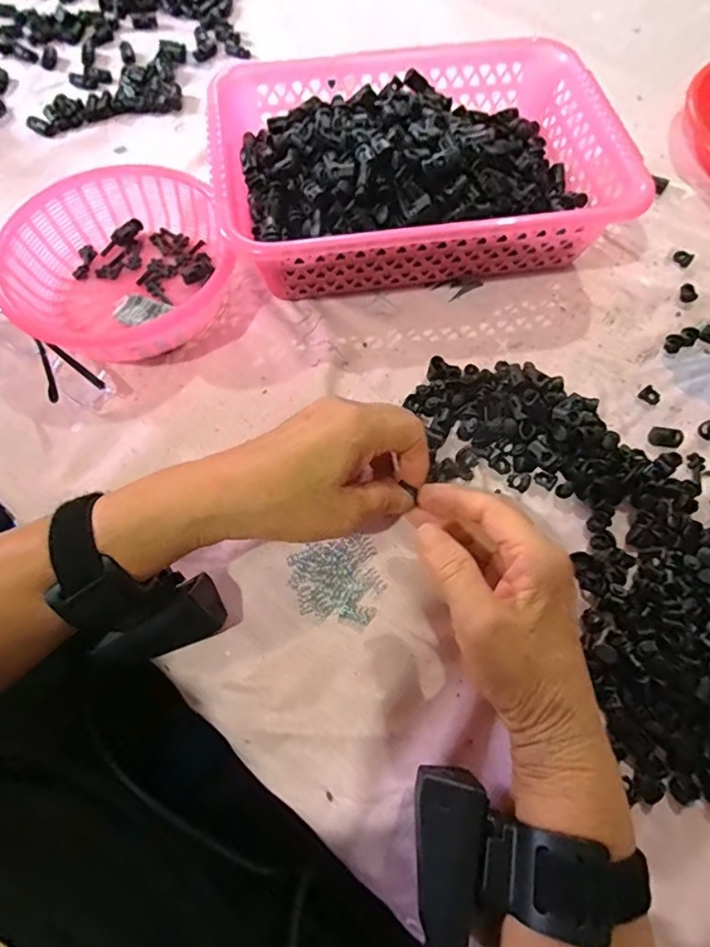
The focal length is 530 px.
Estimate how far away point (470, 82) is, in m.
0.388
